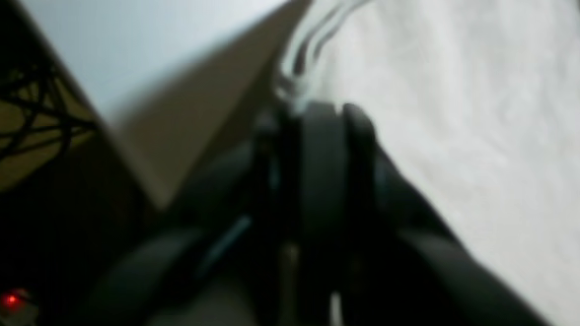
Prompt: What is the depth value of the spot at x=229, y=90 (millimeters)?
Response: Around 139 mm.

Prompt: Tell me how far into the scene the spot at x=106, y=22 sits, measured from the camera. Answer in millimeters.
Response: Around 126 mm.

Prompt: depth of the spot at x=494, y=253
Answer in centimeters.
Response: Around 17.5 cm.

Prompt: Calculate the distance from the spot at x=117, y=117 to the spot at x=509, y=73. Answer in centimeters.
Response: Around 13.2 cm.

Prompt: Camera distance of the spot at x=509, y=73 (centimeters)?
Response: Around 18.5 cm.

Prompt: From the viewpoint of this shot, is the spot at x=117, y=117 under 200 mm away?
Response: Yep.

